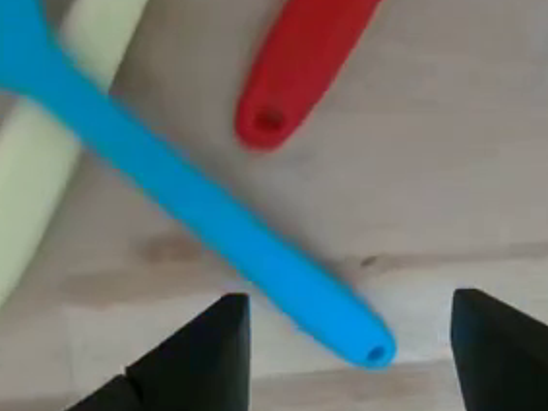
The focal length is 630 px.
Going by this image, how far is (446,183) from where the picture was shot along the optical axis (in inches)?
6.71

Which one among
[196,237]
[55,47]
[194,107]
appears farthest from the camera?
[196,237]

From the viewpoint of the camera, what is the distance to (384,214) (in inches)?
6.81

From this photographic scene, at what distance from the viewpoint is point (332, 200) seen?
0.167 metres

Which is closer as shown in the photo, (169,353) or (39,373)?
(169,353)

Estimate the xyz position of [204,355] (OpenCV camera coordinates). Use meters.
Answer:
(-0.009, 0.019, 0.079)

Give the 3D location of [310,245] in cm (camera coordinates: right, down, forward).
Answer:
(1.0, 1.1, 17.5)

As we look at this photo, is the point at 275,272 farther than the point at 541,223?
No

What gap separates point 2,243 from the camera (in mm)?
150

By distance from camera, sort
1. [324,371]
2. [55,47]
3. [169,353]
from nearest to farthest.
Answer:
[169,353] < [55,47] < [324,371]

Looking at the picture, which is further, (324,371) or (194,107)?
(324,371)

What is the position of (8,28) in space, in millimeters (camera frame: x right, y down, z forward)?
(-47, -31, 111)

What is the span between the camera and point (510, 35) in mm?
148

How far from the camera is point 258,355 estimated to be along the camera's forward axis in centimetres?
19.7

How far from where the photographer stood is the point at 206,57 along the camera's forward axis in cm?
13.8

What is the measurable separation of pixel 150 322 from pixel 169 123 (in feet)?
0.211

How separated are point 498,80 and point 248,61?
0.063 meters

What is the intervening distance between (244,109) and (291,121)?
0.43 inches

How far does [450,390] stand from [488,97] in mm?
117

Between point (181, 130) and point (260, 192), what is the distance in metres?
0.027

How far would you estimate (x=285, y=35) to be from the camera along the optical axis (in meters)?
0.131

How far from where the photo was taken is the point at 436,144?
16.3 cm

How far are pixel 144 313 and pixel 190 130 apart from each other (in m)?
0.059
